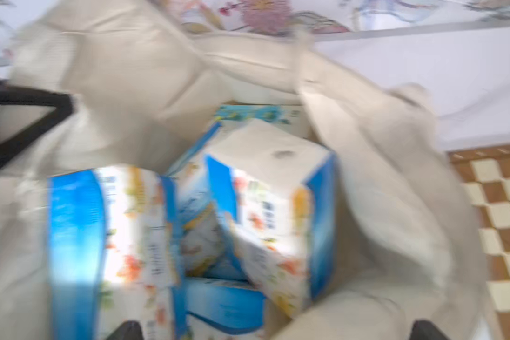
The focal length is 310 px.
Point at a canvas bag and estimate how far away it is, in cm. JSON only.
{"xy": [150, 80], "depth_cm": 29.1}
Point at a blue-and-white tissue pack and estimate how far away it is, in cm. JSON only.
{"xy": [271, 171], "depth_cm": 22.0}
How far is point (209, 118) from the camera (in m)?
0.351
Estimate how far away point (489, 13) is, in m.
0.514
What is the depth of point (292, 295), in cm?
25.7
